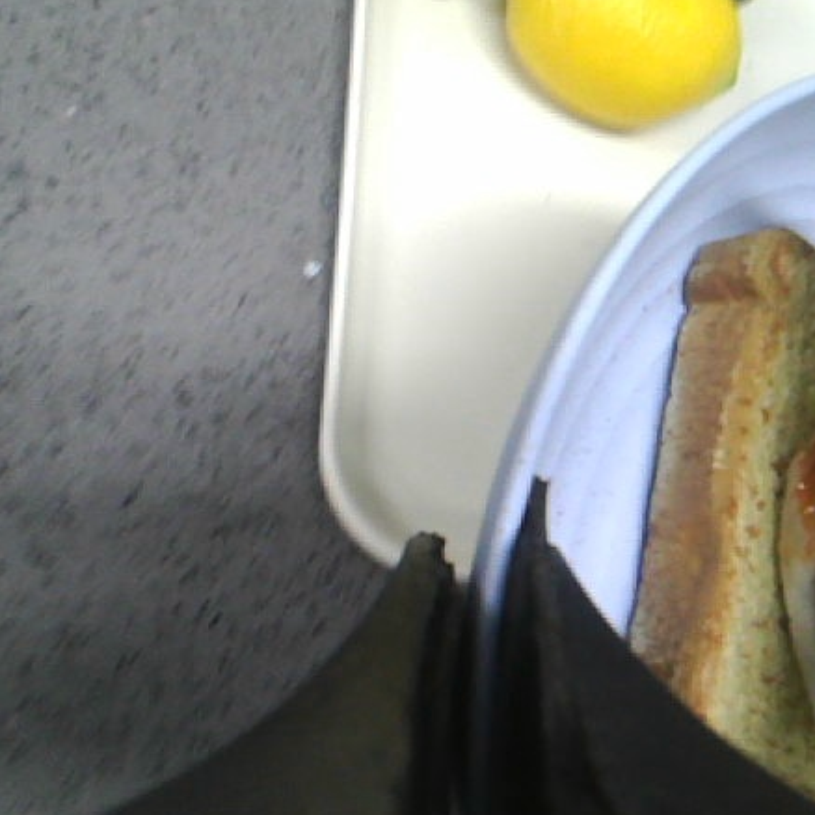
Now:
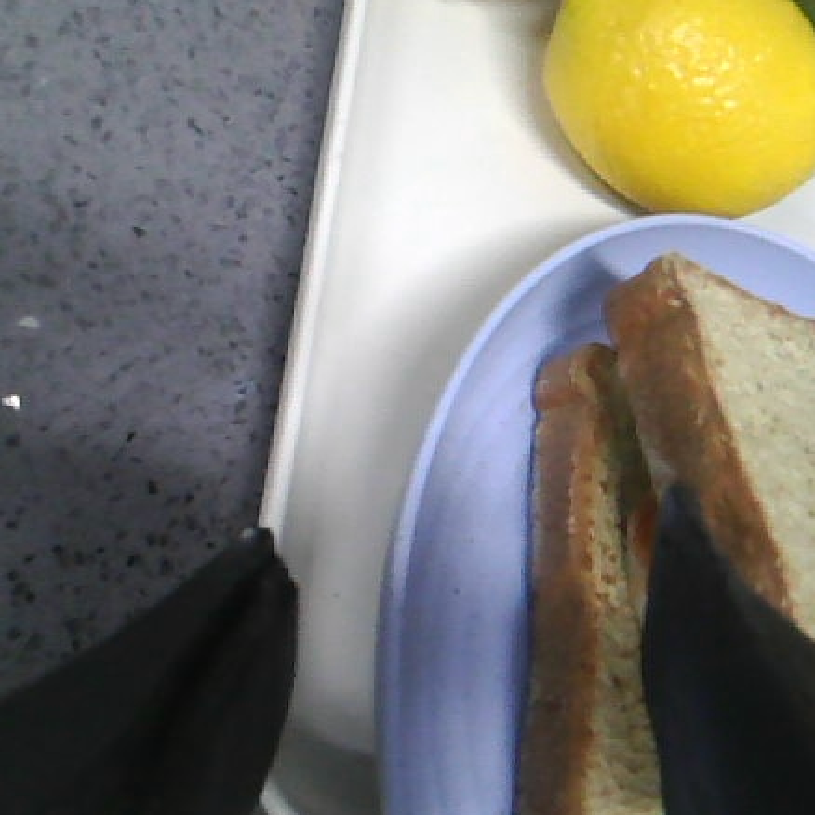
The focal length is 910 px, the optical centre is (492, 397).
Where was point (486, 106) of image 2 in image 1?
[472, 65]
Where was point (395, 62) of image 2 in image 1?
[399, 42]
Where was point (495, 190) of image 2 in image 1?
[486, 123]
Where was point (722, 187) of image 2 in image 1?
[651, 86]
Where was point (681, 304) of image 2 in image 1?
moved
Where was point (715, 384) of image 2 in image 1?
moved
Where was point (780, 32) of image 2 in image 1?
out of view
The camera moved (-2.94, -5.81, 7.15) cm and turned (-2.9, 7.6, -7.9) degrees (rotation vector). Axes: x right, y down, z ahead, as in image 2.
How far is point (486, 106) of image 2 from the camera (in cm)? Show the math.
Match in image 1: (472, 65)
Lens distortion: small
With the camera's turn undone = (472, 65) rotated by (2.9, -7.6, 7.9) degrees = (400, 1)
Shift in y = 1 - 106 = -105 px
Pixels from centre = 1 - 397 = -396 px
Depth = (focal length * move down - pixels from centre * move ahead) / shift = (910 * (-5.81) - (-396) * 7.15) / (-105) = (-5287.1 - (-2831.4)) / (-105) = -2455.7 / (-105) = 23.4 cm
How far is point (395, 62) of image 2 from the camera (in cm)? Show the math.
Match in image 1: (399, 42)
Lens distortion: small
With the camera's turn undone = (399, 42) rotated by (2.9, -7.6, 7.9) degrees = (327, -38)
Shift in y = -38 - 62 = -100 px
Pixels from centre = -38 - 397 = -435 px
Depth = (focal length * move down - pixels from centre * move ahead) / shift = (910 * (-5.81) - (-435) * 7.15) / (-100) = (-5287.1 - (-3110.25)) / (-100) = -2176.85 / (-100) = 21.8 cm
